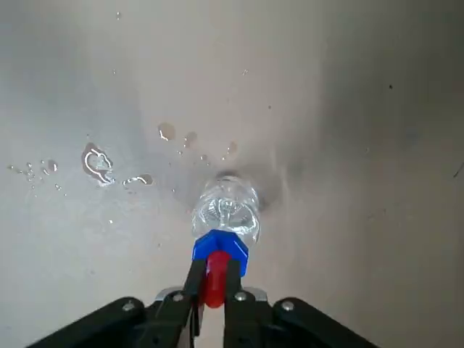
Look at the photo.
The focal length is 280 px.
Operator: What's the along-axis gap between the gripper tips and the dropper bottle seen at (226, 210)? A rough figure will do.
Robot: Approx. 0.06m
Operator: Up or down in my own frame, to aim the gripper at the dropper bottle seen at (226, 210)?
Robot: Up
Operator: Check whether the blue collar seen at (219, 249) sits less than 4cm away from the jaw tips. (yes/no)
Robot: Yes
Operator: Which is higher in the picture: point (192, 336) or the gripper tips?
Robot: The gripper tips
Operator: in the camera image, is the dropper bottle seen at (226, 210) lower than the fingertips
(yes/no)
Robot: No
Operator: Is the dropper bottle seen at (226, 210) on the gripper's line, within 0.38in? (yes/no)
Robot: No
